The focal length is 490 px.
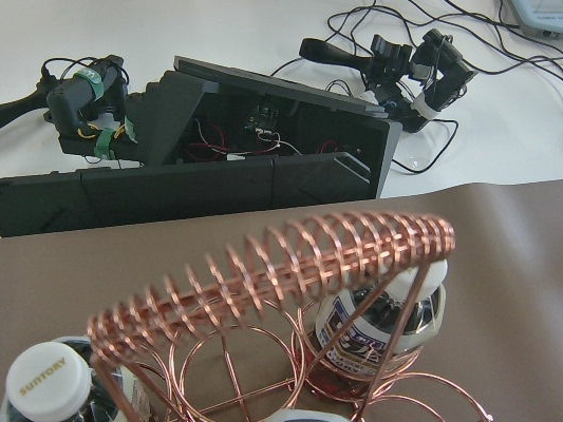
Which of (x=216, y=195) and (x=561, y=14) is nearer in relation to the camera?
(x=216, y=195)

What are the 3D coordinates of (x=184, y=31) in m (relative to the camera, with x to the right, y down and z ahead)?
(-0.165, -0.306, 0.832)

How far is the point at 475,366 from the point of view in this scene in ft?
1.409

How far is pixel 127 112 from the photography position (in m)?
0.581

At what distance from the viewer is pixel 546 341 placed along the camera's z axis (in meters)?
0.446

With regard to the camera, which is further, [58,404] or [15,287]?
[15,287]

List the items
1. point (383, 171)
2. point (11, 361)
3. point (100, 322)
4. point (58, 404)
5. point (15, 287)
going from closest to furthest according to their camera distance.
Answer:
point (100, 322)
point (58, 404)
point (11, 361)
point (15, 287)
point (383, 171)

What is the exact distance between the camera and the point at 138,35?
82.0 cm

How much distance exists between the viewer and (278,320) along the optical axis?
0.445 m

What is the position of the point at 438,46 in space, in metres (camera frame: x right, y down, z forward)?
(0.209, -0.218, 0.658)

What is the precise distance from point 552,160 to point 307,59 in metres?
0.389

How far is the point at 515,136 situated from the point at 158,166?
537 millimetres

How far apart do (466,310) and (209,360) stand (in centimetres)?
23.9

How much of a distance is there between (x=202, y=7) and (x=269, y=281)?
827 millimetres

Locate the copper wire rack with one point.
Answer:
(283,265)

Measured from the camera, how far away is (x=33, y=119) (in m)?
0.699

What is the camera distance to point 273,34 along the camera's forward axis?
838 mm

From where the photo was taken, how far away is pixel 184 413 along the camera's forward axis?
0.391 metres
